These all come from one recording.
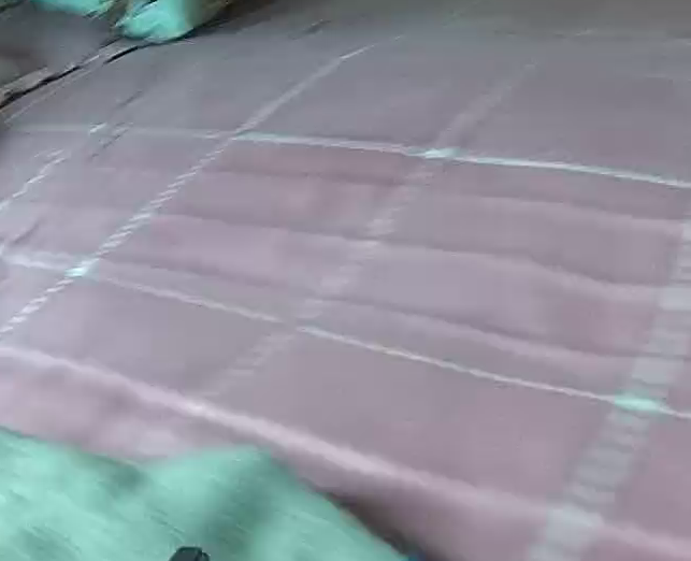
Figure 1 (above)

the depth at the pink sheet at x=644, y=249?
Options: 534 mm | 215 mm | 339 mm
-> 339 mm
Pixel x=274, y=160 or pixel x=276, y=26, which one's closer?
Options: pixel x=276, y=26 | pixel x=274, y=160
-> pixel x=274, y=160
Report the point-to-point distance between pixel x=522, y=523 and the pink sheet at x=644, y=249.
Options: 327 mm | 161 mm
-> 161 mm
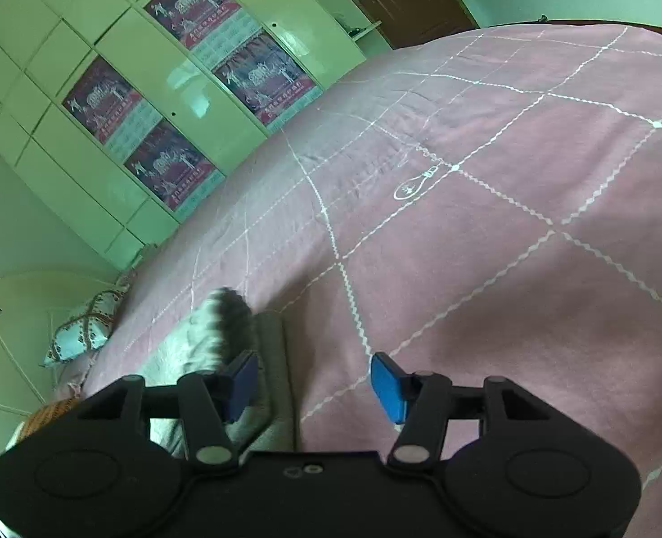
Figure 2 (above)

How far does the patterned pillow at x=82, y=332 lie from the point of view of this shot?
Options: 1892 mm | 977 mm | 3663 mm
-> 977 mm
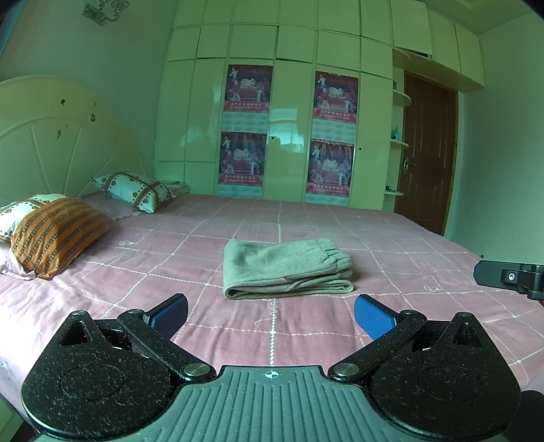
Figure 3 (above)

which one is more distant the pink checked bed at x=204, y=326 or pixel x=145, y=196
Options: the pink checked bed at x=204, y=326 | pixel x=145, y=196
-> pixel x=145, y=196
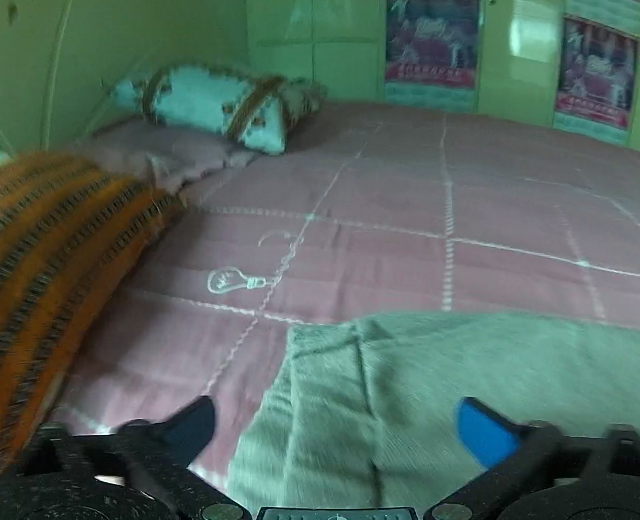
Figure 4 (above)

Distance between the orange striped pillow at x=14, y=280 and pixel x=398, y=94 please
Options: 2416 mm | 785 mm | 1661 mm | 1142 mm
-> 1661 mm
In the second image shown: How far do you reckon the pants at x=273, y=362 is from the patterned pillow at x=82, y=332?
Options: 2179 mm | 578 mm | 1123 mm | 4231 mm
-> 1123 mm
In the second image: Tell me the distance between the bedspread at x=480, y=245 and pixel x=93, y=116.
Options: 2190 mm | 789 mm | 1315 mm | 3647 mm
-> 2190 mm
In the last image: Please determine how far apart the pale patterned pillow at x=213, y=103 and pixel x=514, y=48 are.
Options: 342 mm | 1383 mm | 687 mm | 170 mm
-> 1383 mm
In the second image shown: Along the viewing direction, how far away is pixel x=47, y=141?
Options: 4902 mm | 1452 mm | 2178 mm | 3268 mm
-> 1452 mm
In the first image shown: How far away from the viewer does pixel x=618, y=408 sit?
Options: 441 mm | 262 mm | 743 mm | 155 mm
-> 262 mm
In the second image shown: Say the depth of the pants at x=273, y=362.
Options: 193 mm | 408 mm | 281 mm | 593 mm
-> 281 mm
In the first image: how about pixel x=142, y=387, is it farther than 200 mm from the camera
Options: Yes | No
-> Yes
